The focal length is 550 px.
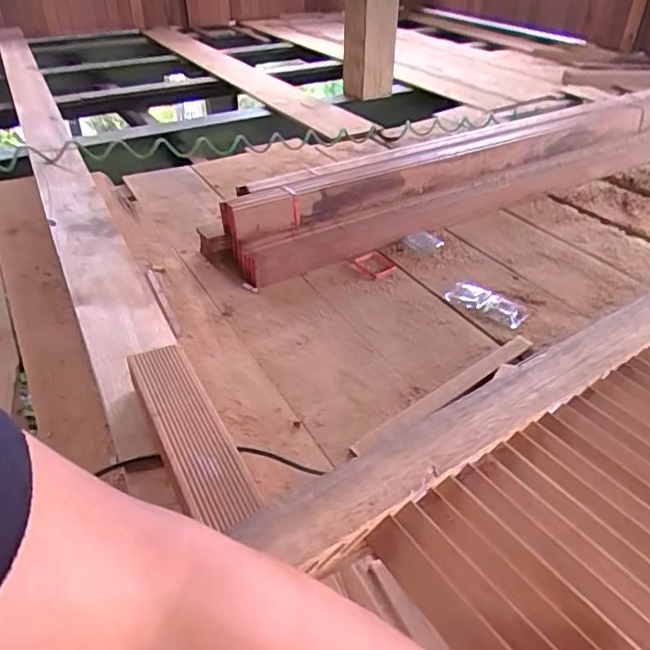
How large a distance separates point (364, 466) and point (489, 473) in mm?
123

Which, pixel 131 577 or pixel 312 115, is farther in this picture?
pixel 312 115

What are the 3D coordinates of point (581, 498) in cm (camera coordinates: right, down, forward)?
(23.8, 16.1, 51.5)

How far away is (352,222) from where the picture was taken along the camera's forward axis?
1158 mm

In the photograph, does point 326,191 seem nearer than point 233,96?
Yes

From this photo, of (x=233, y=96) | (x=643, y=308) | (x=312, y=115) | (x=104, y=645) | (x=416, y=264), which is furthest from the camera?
(x=233, y=96)

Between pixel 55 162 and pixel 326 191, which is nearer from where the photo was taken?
pixel 326 191

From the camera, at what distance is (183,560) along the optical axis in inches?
9.10

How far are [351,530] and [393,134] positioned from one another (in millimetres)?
1545

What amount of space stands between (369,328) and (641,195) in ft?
3.02

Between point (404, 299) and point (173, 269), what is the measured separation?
46.5 cm

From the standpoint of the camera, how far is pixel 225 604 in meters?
0.23

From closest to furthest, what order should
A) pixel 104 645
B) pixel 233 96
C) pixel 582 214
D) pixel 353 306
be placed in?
pixel 104 645
pixel 353 306
pixel 582 214
pixel 233 96

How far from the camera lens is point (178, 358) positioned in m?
0.70

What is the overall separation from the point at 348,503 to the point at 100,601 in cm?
29.5

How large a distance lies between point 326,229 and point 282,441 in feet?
1.68

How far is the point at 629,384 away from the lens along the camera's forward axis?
0.64 metres

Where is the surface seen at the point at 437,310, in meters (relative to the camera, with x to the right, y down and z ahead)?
(0.206, -0.026, 1.017)

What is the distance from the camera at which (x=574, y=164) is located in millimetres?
1462

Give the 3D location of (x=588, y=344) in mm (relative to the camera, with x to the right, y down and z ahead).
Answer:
(322, 24, 680)

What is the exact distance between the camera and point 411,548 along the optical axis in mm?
463

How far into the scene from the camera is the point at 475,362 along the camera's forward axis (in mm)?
904

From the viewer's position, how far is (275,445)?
2.515 ft
